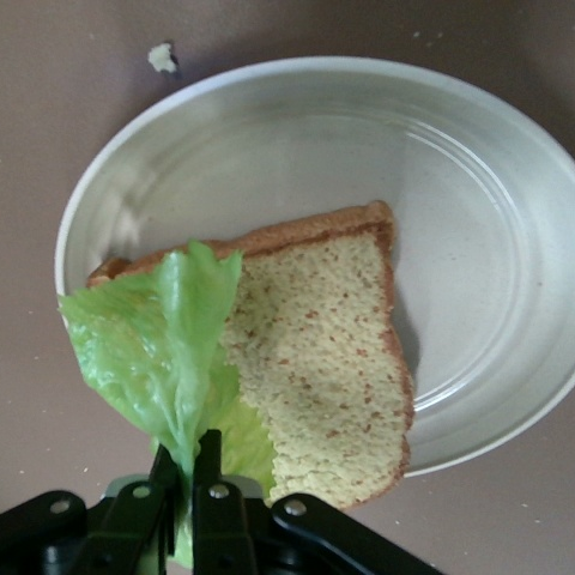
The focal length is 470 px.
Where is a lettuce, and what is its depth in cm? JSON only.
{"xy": [145, 330], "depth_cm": 14.3}
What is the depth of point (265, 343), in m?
0.183
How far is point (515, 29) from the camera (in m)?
0.129
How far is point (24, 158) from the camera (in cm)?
18.2
